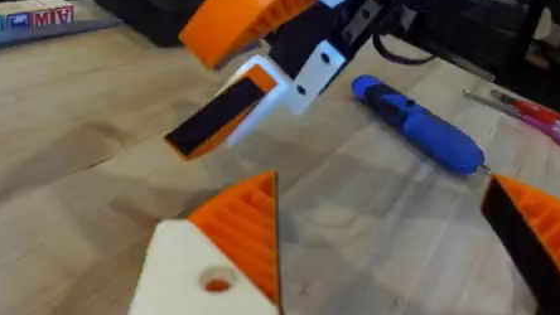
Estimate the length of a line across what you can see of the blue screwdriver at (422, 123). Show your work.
Actual size: about 4.4 cm
Endpoints: (410, 141), (430, 112)
Apparent size = sqrt((430 - 410)^2 + (141 - 112)^2) = 35 px
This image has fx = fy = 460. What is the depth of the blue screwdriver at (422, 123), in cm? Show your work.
Depth = focal length * actual size / apparent size = 460 * 4.4 / 35 = 57.8 cm
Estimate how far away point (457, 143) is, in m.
0.557
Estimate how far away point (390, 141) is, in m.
0.591
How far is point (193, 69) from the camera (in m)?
0.603
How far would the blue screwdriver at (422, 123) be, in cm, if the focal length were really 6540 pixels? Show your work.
Depth = focal length * actual size / apparent size = 6540 * 4.4 / 35 = 822.2 cm
